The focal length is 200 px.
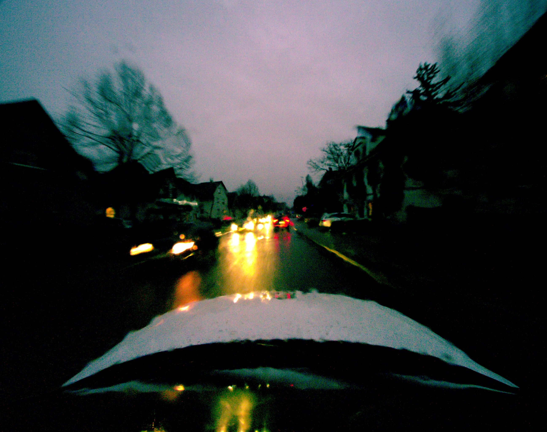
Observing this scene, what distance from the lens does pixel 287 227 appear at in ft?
69.3

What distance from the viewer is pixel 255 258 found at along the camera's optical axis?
7.37 metres

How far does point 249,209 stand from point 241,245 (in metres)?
37.9

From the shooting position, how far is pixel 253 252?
8.58 metres

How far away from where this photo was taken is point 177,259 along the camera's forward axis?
682 cm

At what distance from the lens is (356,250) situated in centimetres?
784

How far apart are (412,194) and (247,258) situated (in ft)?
48.8

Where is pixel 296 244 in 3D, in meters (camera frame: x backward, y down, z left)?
(-10.73, 1.56, -1.01)

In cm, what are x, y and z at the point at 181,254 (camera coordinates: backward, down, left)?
(-687, 132, 321)

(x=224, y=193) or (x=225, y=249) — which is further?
(x=224, y=193)

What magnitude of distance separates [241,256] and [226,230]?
54.2 feet

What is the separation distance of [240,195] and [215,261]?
138 feet

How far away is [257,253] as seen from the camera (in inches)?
334

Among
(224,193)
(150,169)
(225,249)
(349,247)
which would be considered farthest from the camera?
(224,193)

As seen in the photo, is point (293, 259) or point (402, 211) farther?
point (402, 211)

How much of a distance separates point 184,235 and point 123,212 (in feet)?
82.1

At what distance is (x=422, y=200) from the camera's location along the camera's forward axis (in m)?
16.0

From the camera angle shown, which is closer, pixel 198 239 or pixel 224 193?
pixel 198 239

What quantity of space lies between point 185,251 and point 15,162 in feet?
45.1

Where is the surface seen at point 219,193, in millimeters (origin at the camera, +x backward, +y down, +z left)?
(-52591, -5506, 14766)

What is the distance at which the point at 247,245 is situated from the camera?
1094 centimetres

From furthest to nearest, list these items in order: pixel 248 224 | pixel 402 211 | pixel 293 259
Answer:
pixel 248 224
pixel 402 211
pixel 293 259

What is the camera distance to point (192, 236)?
724cm
